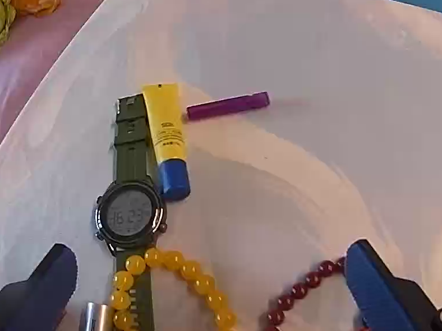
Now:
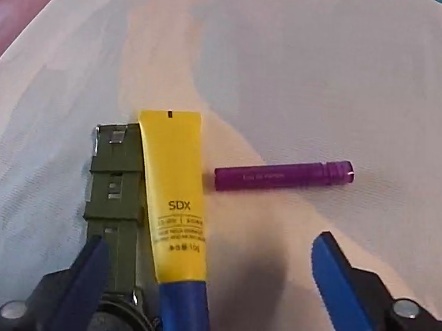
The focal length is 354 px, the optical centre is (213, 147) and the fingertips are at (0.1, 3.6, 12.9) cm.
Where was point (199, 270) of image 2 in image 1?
[181, 154]
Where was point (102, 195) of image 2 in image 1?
[124, 132]
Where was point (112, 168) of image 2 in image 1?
[128, 117]
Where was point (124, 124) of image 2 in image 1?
[134, 95]
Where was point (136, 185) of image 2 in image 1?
[143, 123]
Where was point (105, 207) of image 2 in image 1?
[127, 137]
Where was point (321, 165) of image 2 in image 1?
[249, 96]
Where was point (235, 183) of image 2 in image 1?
[200, 113]
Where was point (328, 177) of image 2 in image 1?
[254, 102]
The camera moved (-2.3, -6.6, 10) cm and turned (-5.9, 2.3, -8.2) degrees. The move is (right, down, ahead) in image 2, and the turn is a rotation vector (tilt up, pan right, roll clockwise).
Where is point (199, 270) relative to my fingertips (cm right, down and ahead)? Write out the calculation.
Match in image 1: (181, 154)
Lens distortion: small
Without the rotation = (181, 154) rotated by (5.9, -2.3, 8.2) degrees = (168, 112)
Parallax in y = 112 - 270 = -158 px
Pixels from centre = 112 - 147 = -35 px
Depth = (focal length * move down - pixels from centre * move ahead) / parallax = (354 * (-6.6) - (-35) * 10) / (-158) = (-2336.4 - (-350)) / (-158) = -1986.4 / (-158) = 12.6 cm
Right of the camera: about -0.5 cm
Down from the camera: about 4.6 cm
Offset = (right, down, depth) - fingertips = (-0.5, 4.6, 12.6) - (0.1, 3.6, 12.9) = (-0.6, 1.0, -0.3) cm
Between the fingers? yes
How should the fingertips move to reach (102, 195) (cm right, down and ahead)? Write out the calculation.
Match in image 1: (124, 132)
Lens distortion: small
Without the rotation = (124, 132) rotated by (5.9, -2.3, 8.2) degrees = (113, 81)
Parallax in y = 81 - 195 = -114 px
Pixels from centre = 81 - 147 = -66 px
Depth = (focal length * move down - pixels from centre * move ahead) / parallax = (354 * (-6.6) - (-66) * 10) / (-114) = (-2336.4 - (-660)) / (-114) = -1676.4 / (-114) = 14.7 cm
Right of the camera: about -4.8 cm
Down from the camera: about 2.0 cm
Offset = (right, down, depth) - fingertips = (-4.8, 2.0, 14.7) - (0.1, 3.6, 12.9) = (-4.9, -1.6, 1.8) cm
Between the fingers? no
